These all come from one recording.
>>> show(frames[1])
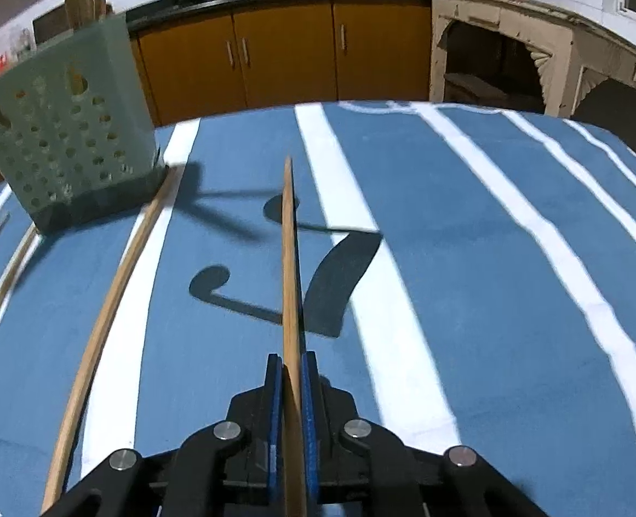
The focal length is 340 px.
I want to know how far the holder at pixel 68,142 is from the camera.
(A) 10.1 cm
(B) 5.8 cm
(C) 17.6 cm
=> (C)
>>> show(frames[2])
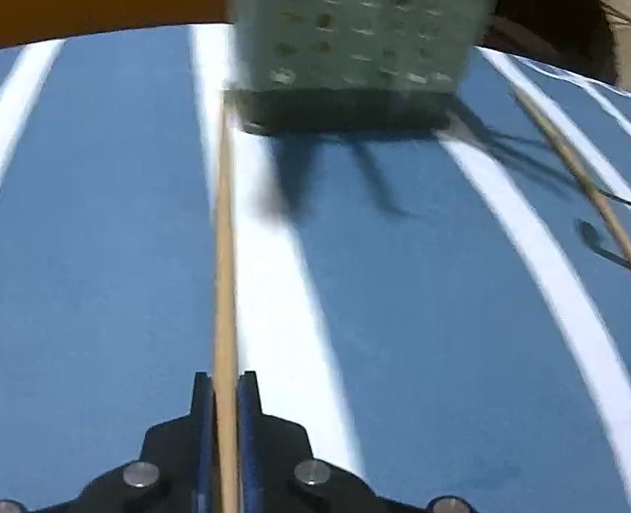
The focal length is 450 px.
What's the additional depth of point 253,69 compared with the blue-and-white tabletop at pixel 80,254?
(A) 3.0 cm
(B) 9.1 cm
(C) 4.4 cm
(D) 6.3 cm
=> (C)
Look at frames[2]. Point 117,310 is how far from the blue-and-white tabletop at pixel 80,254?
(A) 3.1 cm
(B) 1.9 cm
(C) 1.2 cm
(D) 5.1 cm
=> (A)
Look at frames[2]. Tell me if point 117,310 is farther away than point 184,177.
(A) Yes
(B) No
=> (B)
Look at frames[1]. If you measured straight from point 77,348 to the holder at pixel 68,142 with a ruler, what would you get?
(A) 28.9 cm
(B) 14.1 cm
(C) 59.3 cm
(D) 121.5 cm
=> (B)
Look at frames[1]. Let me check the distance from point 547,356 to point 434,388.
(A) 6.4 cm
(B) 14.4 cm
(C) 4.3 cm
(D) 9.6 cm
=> (A)
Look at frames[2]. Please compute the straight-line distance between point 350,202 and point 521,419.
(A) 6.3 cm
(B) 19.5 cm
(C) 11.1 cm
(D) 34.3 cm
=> (C)
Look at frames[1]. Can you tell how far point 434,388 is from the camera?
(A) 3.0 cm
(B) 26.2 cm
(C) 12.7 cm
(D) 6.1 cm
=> (C)
